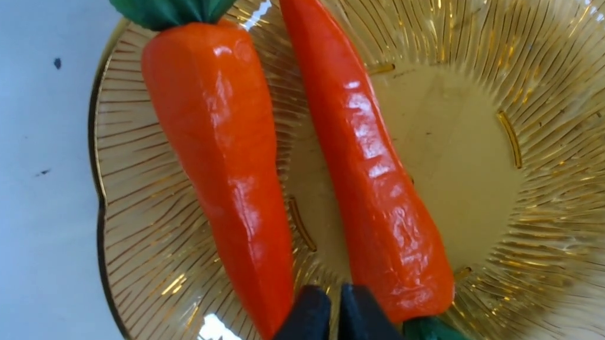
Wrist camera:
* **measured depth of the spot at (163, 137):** 20.5 centimeters.
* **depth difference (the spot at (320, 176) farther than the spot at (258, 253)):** 3.5 centimeters.
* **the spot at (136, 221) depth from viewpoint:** 20.5 centimeters.
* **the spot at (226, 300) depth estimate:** 22.6 centimeters.
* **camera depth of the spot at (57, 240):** 23.6 centimeters.
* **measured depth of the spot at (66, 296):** 24.0 centimeters.
